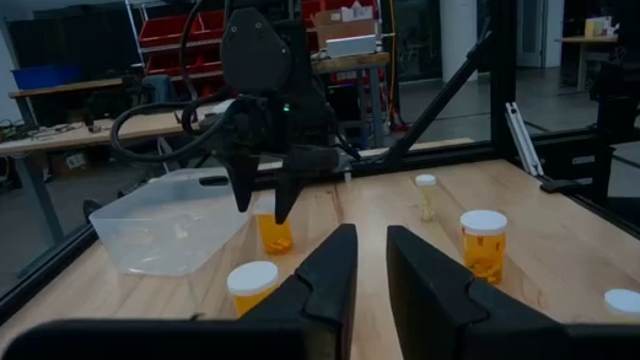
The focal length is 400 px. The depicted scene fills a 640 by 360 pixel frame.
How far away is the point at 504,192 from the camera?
610 millimetres

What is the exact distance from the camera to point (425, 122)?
2.471 ft

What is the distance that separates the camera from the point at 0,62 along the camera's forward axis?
4539 millimetres

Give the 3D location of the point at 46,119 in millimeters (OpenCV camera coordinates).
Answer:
(-2975, -656, 4454)

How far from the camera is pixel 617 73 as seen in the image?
0.665 m

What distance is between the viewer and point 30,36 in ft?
15.031

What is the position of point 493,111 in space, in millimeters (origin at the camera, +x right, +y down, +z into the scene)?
(329, -130, 734)

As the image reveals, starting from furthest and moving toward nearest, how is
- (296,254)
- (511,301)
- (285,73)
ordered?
(296,254)
(285,73)
(511,301)

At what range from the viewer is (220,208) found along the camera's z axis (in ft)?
1.816

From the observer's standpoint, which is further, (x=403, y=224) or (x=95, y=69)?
(x=95, y=69)

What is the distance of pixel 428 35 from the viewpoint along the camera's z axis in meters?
4.967

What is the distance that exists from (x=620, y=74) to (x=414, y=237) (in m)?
0.784

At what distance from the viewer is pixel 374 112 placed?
2.738 m

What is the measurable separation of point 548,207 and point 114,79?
4753mm

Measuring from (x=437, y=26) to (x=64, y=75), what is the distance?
4.368 meters

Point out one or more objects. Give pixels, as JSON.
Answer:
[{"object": "clear tub", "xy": [173, 230]}]

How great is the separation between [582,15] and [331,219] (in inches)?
234.22
